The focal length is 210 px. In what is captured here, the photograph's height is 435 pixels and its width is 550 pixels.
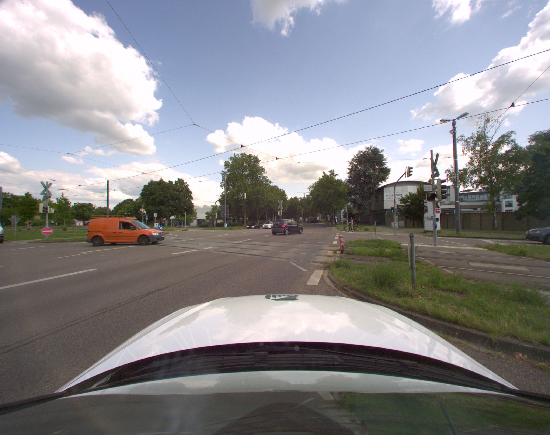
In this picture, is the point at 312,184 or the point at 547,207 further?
the point at 312,184

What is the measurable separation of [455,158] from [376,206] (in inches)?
1323

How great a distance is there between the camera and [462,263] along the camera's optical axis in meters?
6.92

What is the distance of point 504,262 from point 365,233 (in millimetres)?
15749

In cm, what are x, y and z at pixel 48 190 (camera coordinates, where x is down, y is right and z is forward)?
(-227, -2086, 1859)

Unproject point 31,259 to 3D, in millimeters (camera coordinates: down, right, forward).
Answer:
(1779, -10339, 8609)

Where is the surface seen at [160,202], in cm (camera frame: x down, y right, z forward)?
(-333, -2921, 5059)

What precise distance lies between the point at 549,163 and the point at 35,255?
3768cm

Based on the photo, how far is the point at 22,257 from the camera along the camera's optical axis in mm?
9180

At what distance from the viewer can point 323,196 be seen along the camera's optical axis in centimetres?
4700

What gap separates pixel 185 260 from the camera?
777 cm

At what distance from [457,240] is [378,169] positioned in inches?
1285

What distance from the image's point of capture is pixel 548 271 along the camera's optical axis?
571 cm

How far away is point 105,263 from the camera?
7.39 meters

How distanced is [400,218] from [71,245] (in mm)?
47062

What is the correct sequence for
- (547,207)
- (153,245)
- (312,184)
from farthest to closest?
(312,184) → (547,207) → (153,245)

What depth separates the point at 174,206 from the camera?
50589 mm

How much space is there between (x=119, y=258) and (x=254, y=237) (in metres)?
10.4

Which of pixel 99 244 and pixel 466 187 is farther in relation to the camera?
pixel 466 187

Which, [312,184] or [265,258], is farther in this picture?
[312,184]

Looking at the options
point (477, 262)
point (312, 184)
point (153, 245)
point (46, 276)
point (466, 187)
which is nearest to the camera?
point (46, 276)

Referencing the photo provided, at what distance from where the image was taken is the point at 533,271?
573cm

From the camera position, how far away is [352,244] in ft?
39.2
